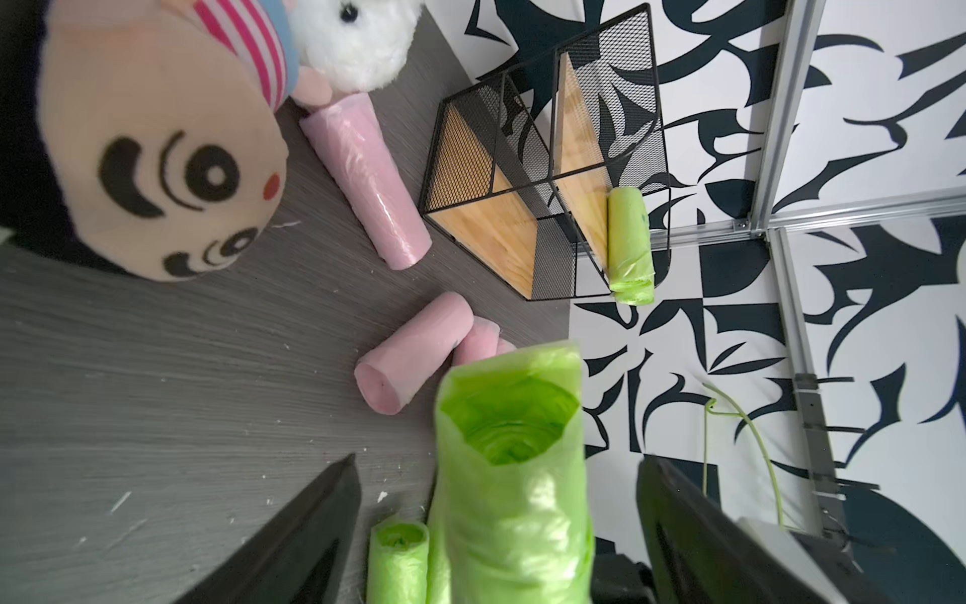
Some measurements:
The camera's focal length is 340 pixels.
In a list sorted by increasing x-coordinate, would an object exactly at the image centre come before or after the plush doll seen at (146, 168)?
after
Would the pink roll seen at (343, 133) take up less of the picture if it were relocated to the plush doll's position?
no
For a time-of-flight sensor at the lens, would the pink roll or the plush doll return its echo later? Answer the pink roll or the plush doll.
the pink roll
